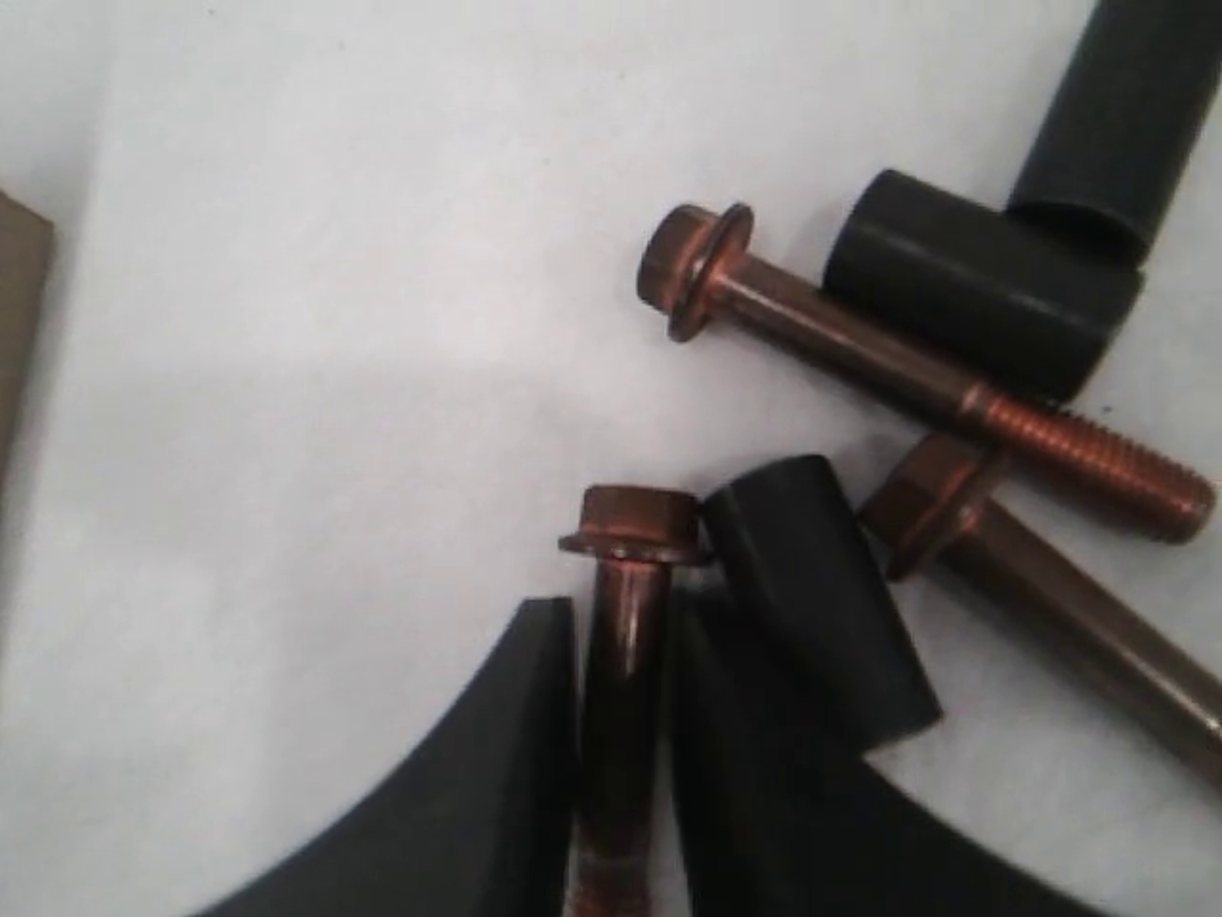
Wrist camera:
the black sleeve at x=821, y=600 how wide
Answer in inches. The black sleeve at x=821, y=600: about 0.6 inches.
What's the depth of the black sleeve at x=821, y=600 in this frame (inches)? The camera is 4.0 inches from the black sleeve at x=821, y=600.
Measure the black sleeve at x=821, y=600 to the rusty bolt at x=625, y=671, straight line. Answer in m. 0.024 metres or so.
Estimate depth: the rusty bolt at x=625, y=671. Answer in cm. The depth is 10.8 centimetres.
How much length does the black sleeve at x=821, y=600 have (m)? 0.031 metres, roughly.
